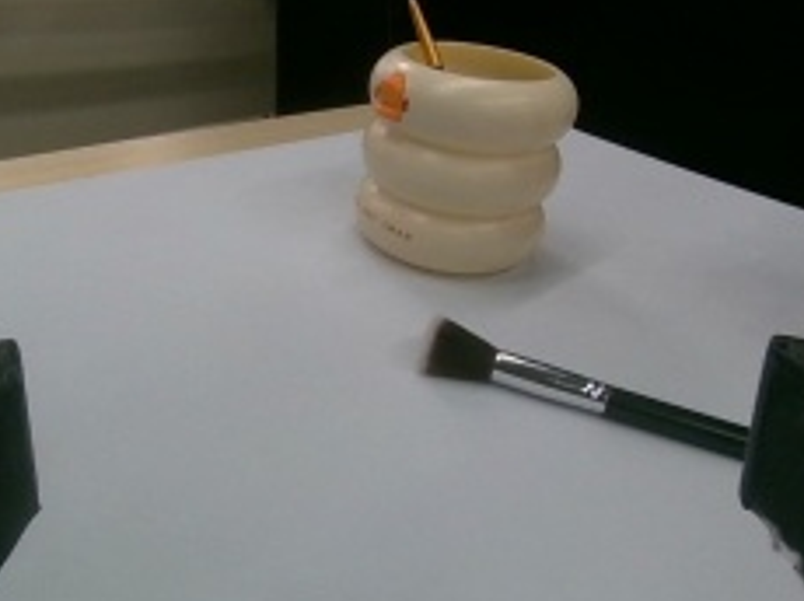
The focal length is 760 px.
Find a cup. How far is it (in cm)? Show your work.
Position in the image: (473, 117)
Opposite edges: (366, 147), (561, 169)
Size in pixels = √((561 - 366)² + (169 - 147)²) = 196 px
Physical size ≈ 9.6 cm
Distance from the camera = focal length · physical size / size in pixels = 760 · 9.6 / 196 = 37.2 cm
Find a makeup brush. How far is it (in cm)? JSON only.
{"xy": [463, 358], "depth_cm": 30.6}
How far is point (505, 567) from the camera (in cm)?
22.9
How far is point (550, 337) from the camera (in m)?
0.347
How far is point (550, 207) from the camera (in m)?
0.484
